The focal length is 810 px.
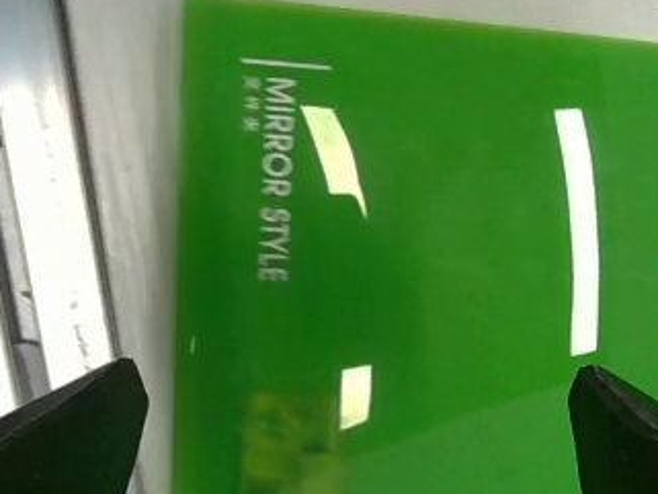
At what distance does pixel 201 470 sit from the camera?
0.733ft

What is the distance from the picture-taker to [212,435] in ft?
0.731

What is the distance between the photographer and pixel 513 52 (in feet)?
0.727

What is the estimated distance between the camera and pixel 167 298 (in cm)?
22.5

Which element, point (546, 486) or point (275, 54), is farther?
point (546, 486)

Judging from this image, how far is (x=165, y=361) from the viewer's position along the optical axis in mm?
227

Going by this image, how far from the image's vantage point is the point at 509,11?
222mm

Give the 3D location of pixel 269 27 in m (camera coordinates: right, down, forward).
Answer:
(-0.015, -0.057, 0.215)

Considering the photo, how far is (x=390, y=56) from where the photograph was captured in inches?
8.62

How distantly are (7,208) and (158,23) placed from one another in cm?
6.4

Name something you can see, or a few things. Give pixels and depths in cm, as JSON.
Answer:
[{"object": "folder", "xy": [595, 322], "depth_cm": 23.2}]

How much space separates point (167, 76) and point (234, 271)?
0.054 meters

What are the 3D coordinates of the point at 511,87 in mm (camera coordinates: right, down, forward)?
(51, -44, 222)

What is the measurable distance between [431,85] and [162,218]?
0.267 feet

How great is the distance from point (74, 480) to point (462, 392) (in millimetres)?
134

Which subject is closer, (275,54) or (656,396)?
(275,54)

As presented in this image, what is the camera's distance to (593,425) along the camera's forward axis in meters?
0.133
